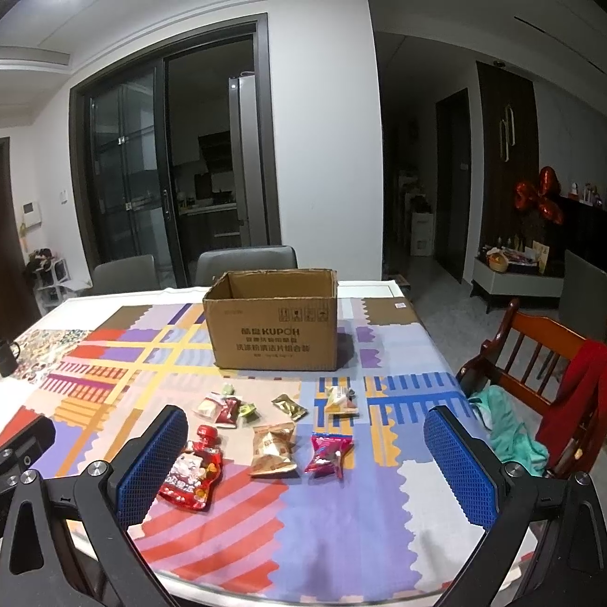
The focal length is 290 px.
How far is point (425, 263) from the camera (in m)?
3.341
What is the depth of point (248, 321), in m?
0.483
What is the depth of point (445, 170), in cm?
282.0
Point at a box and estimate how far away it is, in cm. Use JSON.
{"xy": [272, 327], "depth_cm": 48.3}
